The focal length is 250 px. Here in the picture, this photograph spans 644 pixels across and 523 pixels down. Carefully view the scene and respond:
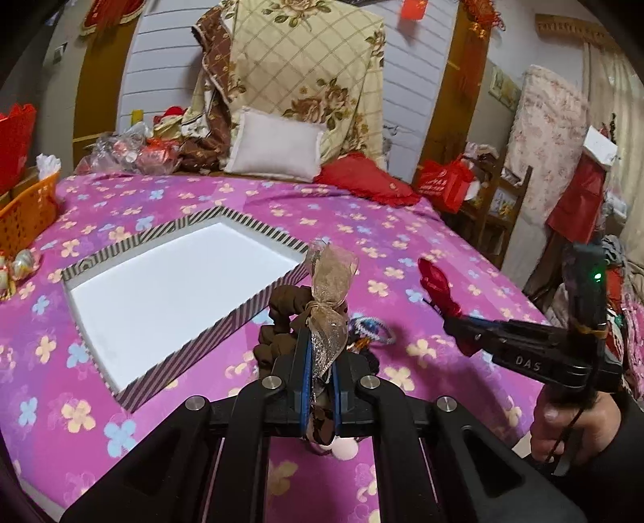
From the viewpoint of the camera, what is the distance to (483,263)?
2.117 feet

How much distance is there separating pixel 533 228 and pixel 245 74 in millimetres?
1959

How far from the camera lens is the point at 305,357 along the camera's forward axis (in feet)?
0.292

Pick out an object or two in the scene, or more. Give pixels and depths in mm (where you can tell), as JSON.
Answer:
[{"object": "orange basket", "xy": [24, 217]}, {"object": "red cushion", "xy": [366, 181], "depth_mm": 896}, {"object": "white pillow", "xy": [278, 145], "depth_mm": 971}, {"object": "striped box", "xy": [173, 362], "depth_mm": 181}, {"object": "beige leopard-print bow", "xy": [330, 290], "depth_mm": 128}, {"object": "brown scrunchie", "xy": [278, 318]}]

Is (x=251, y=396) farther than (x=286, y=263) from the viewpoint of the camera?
No

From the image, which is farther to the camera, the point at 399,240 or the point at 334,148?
the point at 334,148

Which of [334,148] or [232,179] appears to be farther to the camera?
[334,148]

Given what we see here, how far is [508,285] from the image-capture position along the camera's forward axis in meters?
0.565

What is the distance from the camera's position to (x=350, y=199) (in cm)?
81.4

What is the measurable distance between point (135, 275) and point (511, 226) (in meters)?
1.757

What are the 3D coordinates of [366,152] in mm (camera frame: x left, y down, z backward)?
(-226, -596, -1142)

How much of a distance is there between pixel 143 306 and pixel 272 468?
0.774 ft

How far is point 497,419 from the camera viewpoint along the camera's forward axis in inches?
8.41

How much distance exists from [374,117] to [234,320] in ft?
3.838

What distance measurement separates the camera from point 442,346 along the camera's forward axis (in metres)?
0.315

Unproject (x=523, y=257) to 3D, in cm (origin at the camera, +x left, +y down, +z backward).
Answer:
(-145.3, -9.2, -135.2)

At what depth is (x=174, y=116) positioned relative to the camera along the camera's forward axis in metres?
0.824

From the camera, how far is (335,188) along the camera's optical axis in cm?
84.4
